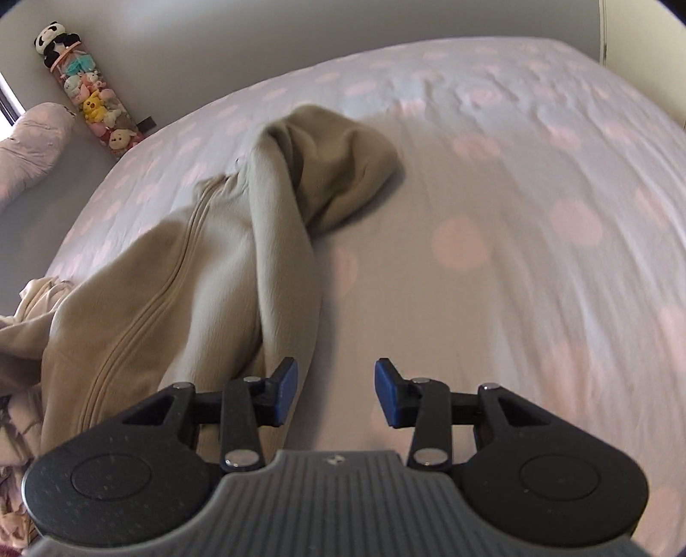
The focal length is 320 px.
Input: what's the real distance the surface at (430, 22) to the beige fleece hoodie at (180, 274)
Tell me briefly.
Output: Roughly 1.656 m in a straight line.
Input: Which is farther out, the beige fleece hoodie at (180, 274) or the surface at (407, 31)? Tell me briefly.
Output: The surface at (407, 31), by depth.
Input: How much more distant than the surface at (353, 82) is the surface at (271, 37)? Tell me briefly.
Output: Something like 0.608 m.
